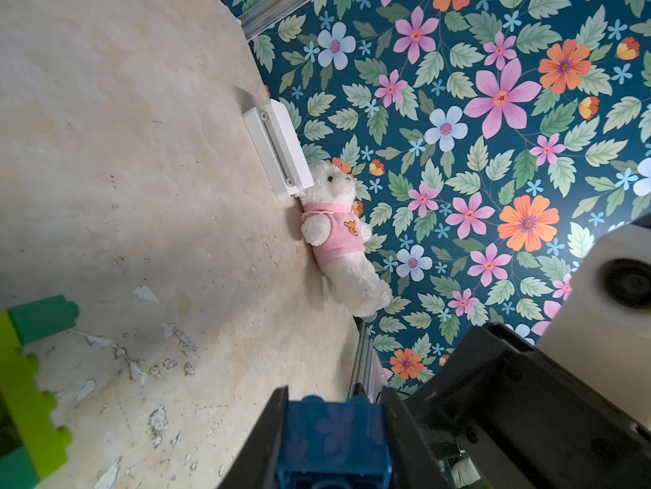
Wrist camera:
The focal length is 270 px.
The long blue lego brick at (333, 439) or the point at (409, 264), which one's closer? The long blue lego brick at (333, 439)
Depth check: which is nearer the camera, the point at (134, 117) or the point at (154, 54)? The point at (134, 117)
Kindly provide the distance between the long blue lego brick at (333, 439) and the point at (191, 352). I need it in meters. Roughly 0.187 m
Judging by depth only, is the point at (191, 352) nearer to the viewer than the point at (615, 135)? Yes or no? Yes
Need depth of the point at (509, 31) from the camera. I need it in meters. Roughly 0.531 m
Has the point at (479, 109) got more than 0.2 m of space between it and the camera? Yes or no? Yes
